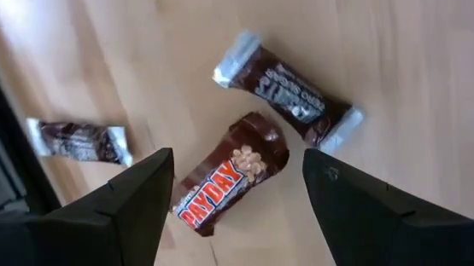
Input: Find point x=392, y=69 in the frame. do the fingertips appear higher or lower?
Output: In the frame, the fingertips appear lower than point x=392, y=69.
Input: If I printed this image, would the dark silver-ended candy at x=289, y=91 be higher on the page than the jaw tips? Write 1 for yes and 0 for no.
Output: 1.
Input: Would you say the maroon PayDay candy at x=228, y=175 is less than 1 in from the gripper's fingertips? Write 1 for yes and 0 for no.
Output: 0
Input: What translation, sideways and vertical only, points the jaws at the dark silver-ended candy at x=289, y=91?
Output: Move the gripper 1 in to the right and 1 in up.
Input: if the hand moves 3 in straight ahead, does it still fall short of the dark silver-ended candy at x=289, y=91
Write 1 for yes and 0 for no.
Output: 0
